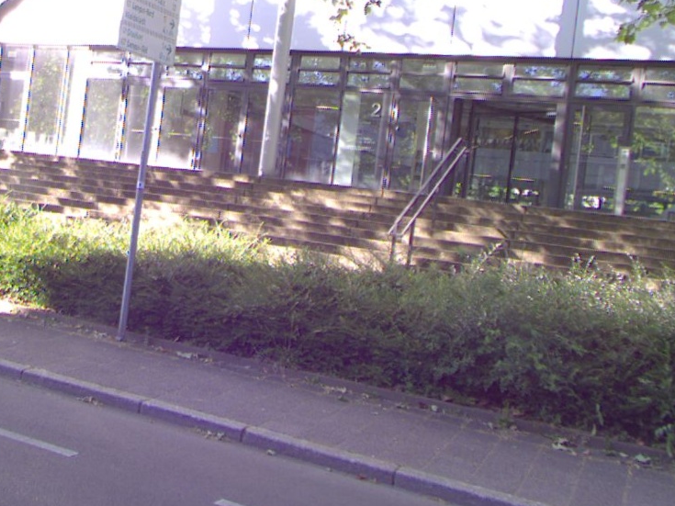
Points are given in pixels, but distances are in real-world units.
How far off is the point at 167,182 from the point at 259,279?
9.17 m

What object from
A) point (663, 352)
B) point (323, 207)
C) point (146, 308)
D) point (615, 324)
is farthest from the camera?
point (323, 207)

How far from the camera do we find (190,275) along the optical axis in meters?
9.53

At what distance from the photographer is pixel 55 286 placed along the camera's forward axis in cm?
965

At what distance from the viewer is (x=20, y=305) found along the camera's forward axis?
32.2 feet

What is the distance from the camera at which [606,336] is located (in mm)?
8286

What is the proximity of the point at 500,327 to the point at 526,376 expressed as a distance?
0.49 m

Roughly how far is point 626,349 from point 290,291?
2969mm

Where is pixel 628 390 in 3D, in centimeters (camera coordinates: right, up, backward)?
(222, -103, -801)

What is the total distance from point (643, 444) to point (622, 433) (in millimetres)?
157

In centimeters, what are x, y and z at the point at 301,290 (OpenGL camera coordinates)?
(-37, -37, -932)

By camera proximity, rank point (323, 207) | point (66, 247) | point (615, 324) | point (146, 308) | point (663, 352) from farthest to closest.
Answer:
point (323, 207)
point (66, 247)
point (146, 308)
point (615, 324)
point (663, 352)

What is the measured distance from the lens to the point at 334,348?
8.74m

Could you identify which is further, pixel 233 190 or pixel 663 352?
pixel 233 190

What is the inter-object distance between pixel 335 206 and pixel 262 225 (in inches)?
58.5

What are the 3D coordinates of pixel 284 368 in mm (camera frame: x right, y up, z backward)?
(-521, -1048, -8713)

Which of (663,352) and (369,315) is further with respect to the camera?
(369,315)

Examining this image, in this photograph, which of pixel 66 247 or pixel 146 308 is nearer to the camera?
pixel 146 308

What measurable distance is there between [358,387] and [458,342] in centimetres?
95

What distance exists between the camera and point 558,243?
51.4ft

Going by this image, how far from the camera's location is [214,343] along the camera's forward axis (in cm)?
902

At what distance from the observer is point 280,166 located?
2279 cm

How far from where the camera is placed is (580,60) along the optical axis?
20.6 meters
